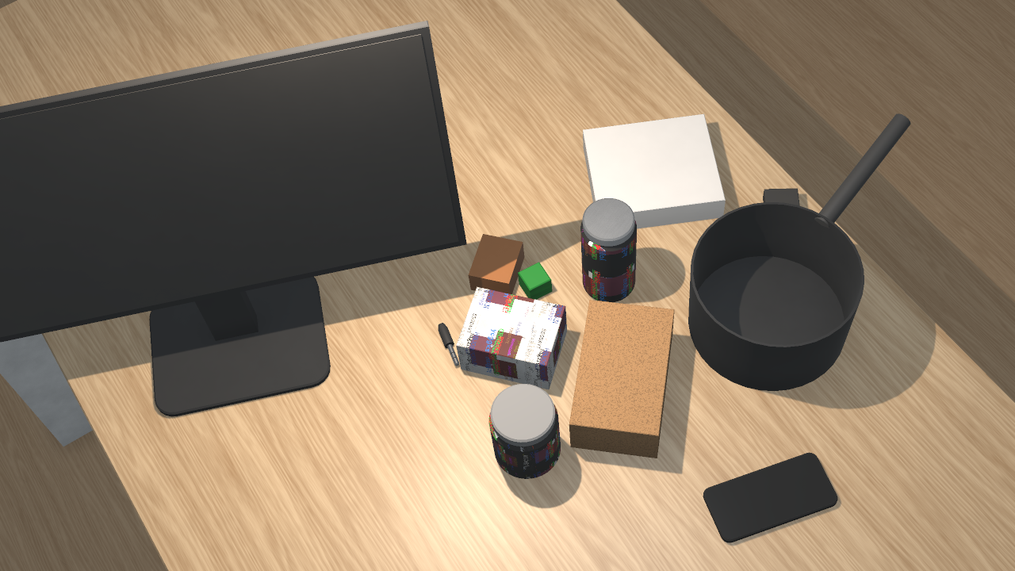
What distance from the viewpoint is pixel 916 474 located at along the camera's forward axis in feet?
4.89

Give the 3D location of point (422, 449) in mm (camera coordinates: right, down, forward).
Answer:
(-102, 196, 1550)

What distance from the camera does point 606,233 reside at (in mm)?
1521

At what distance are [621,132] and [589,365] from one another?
1.200ft

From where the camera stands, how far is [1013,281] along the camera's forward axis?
266.1 cm

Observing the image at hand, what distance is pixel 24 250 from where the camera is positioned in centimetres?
139.1

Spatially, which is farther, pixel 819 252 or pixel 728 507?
pixel 819 252

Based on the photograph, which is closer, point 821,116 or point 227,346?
point 227,346

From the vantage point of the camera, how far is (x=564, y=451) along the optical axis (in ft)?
5.04

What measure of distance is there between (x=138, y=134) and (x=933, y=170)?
2014mm

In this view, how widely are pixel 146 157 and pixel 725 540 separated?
754 millimetres

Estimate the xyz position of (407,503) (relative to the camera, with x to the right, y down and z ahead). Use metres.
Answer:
(-0.117, 0.255, 1.515)

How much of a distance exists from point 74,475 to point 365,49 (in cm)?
163.6

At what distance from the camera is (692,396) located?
5.126 ft

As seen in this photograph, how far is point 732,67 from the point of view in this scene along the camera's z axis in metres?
3.01

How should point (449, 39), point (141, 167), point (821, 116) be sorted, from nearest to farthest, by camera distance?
point (141, 167) < point (449, 39) < point (821, 116)

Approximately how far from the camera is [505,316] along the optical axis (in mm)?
1566

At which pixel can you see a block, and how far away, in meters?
(496, 264), 1.638 meters
